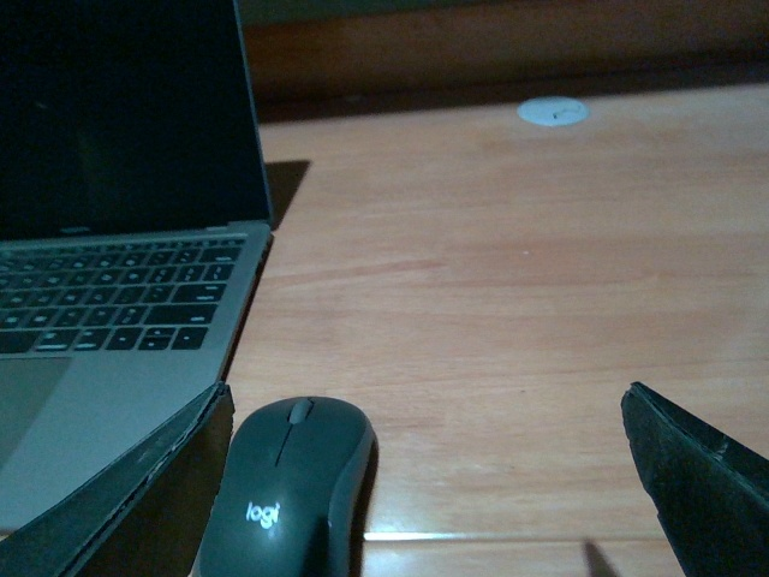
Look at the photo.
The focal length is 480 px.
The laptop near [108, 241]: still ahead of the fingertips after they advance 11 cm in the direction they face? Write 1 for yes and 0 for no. 1
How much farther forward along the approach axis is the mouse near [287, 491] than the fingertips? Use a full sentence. Projected onto the approach axis, the distance from the fingertips to the mouse near [287, 491] comes to 1.3 in.
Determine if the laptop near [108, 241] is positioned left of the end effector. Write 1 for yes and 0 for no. 1
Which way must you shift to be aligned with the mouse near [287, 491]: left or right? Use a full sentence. In the photo, the mouse near [287, 491] is found to the left of the gripper.
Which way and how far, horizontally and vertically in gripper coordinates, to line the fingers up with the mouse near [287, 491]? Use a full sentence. To center the mouse near [287, 491] on the tool axis, the gripper moves 1.6 in left and 2.8 in down.
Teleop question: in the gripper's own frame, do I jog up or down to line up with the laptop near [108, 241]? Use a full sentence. To aim directly at the laptop near [108, 241], the end effector must shift, in its own frame, down.
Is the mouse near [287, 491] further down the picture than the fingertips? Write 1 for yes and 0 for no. 1.
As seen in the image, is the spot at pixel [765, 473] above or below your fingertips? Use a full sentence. In the image, the spot at pixel [765, 473] is below the fingertips.
